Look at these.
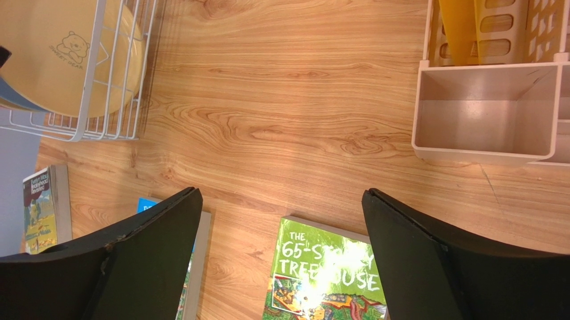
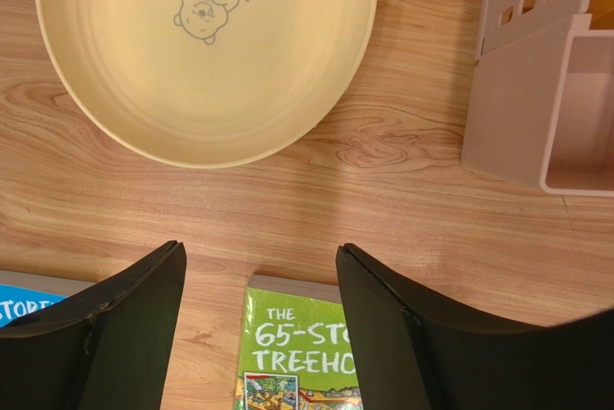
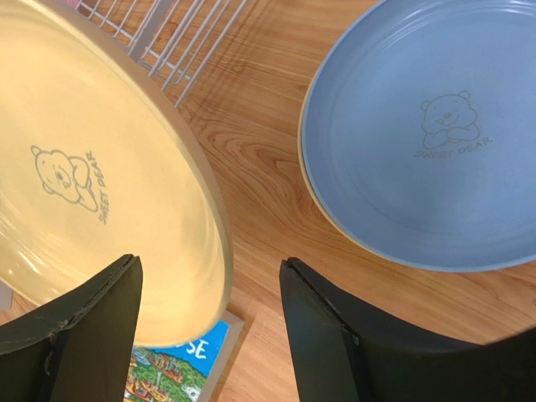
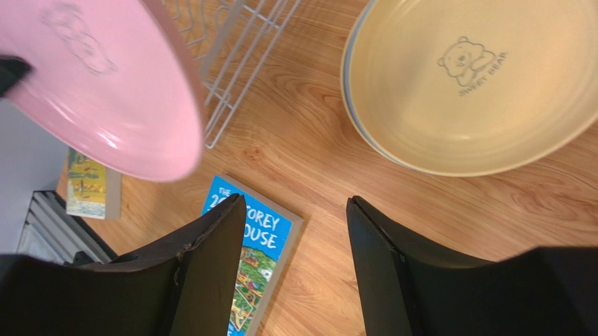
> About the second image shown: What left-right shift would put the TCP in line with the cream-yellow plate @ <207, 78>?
Left 3.5 cm.
